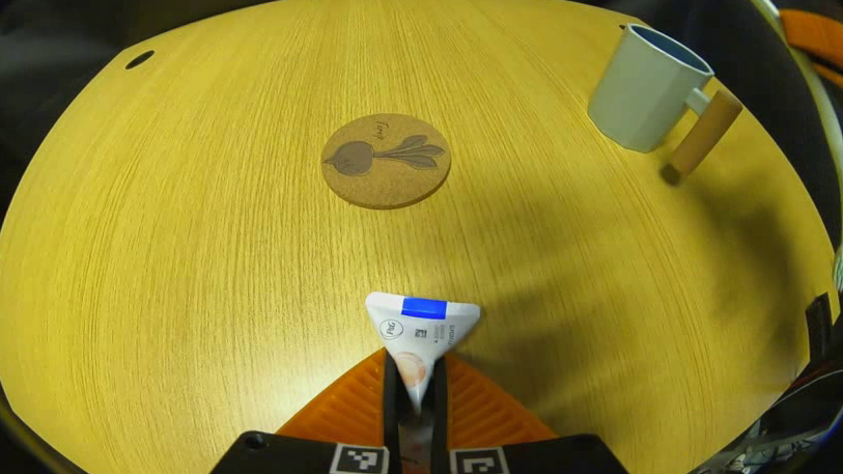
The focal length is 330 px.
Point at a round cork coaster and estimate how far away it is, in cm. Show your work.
Location: (387, 152)
Edges: (321, 161), (450, 161)
Span in pixels = 450 - 321 = 129 px
Real span ≈ 8.3 cm
Distance = focal length * real span / span in pixels = 330 * 8.3 / 129 = 21.2 cm
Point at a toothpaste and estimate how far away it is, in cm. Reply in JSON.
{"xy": [424, 326], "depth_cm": 13.1}
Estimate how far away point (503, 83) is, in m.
0.263
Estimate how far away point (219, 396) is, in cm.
12.7
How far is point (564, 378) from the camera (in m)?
0.142
